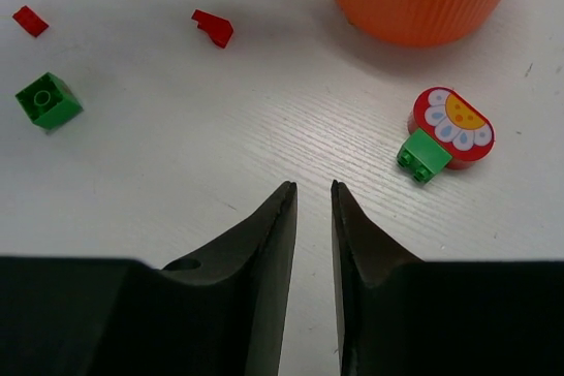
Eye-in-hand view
Would the red flower-printed lego at pixel (452,125) be described as being to the right of the gripper?
Answer: Yes.
Should the green lego at pixel (425,156) be slid right or left to be centred horizontally, assuming the camera doesn't move?
Answer: Left.
